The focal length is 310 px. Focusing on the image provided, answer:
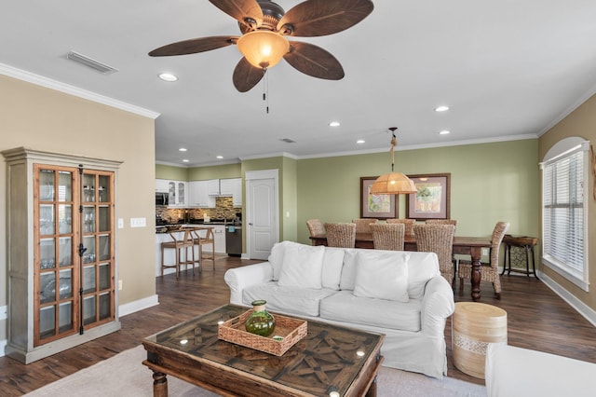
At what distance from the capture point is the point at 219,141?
6000mm

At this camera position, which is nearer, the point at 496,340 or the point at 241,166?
the point at 496,340

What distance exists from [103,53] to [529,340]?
4.59m

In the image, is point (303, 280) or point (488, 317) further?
point (303, 280)

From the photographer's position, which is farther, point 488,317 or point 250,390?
point 488,317

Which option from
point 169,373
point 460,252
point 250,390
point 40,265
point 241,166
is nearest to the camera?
point 250,390

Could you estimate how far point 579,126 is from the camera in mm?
3859

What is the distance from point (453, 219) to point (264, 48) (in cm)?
583

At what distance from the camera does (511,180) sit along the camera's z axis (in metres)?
5.81

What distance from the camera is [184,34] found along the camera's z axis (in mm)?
2312

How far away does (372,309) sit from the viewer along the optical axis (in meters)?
2.61

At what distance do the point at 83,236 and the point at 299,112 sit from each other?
2.90 m

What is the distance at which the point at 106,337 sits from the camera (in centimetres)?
317

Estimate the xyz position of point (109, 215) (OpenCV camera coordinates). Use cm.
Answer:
(-203, 19, 337)

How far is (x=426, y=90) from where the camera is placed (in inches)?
136

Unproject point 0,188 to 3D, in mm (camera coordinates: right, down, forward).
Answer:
(-2664, -88, 2801)

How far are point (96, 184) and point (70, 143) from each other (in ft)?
1.68

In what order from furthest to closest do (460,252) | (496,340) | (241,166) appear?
(241,166) → (460,252) → (496,340)

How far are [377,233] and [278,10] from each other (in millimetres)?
3355

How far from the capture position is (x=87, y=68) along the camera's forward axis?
2.82 meters

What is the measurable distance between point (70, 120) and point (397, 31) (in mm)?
3300

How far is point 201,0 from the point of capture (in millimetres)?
1906

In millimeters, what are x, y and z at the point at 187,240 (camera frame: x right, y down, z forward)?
(-2150, 825, 6094)
